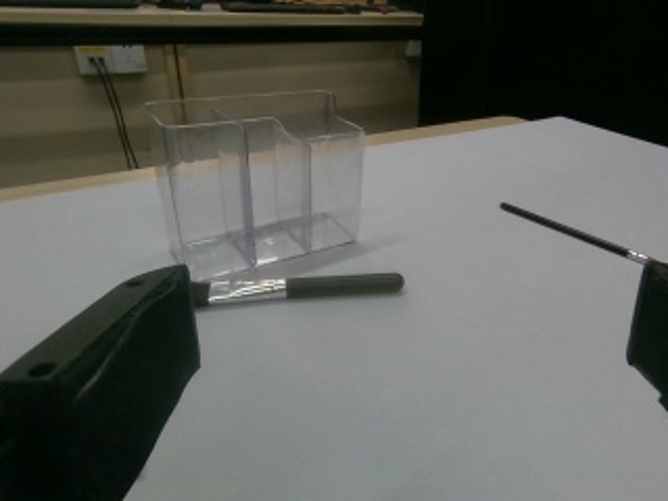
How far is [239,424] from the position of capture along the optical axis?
8.01 inches

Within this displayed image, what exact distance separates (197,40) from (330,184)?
0.937 m

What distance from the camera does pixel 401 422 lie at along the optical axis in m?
0.204

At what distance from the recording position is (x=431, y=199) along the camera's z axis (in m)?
0.419

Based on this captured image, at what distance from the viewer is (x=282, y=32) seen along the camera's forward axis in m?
1.169

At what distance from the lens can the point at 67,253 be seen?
326 mm

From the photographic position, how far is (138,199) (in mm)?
402

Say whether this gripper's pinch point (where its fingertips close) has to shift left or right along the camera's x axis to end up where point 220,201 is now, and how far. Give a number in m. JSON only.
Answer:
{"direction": "left", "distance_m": 0.085}

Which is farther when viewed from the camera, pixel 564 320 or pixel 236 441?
pixel 564 320

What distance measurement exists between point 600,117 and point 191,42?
3.431 ft

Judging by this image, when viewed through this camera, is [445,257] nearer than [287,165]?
No

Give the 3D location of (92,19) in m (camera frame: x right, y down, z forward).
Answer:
(-0.503, -0.484, 0.985)

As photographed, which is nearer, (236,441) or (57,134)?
(236,441)

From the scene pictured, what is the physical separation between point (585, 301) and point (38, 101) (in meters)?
1.421

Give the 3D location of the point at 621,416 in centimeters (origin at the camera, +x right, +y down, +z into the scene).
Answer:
(13.7, 7.9, 20.5)

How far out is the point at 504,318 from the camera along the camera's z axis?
0.269m

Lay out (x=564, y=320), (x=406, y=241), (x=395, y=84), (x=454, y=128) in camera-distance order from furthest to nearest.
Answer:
1. (x=395, y=84)
2. (x=454, y=128)
3. (x=406, y=241)
4. (x=564, y=320)

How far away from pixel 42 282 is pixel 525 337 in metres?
0.296

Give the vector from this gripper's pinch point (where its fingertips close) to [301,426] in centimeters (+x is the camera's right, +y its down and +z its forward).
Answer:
(-3.2, 7.1, 9.0)

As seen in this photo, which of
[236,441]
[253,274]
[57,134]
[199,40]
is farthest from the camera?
[57,134]

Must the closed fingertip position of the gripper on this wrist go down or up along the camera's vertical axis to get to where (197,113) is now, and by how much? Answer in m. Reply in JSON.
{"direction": "up", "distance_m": 0.096}

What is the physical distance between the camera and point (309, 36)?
1.213 metres

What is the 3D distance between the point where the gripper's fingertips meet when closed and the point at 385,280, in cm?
17.5

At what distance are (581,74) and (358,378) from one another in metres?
1.267

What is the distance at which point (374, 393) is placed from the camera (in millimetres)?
219

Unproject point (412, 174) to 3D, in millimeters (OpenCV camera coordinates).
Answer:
(83, -80, 474)

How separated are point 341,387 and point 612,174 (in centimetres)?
43.6
